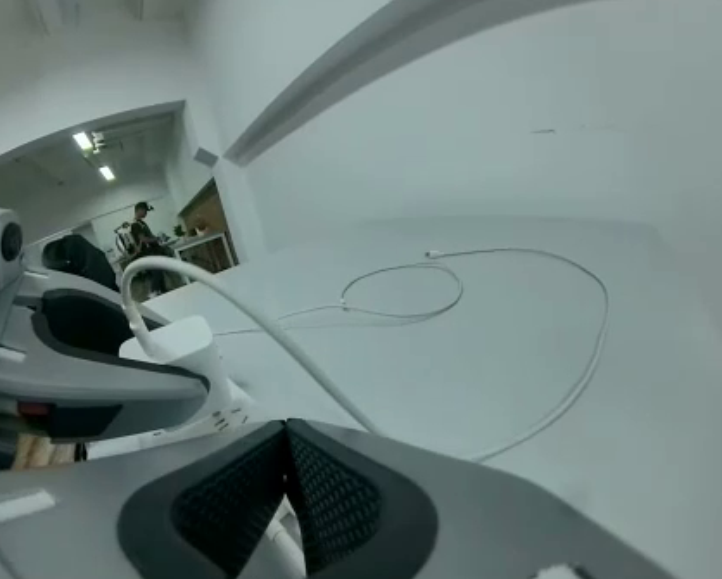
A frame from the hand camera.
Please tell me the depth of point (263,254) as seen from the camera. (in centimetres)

254.3 centimetres

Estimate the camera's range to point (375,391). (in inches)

8.3 inches

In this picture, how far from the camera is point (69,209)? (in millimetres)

2925 millimetres

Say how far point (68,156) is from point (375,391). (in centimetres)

615.1 centimetres

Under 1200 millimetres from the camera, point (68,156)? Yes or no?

No

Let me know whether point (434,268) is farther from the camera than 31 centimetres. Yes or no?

Yes

